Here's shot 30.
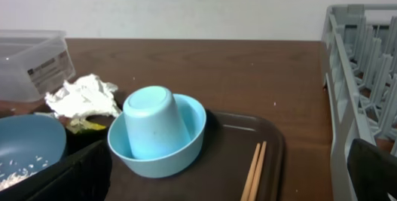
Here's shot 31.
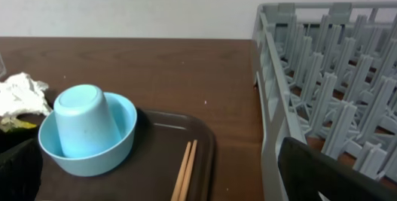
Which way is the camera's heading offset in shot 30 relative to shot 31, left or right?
left

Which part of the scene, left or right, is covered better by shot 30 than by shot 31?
left

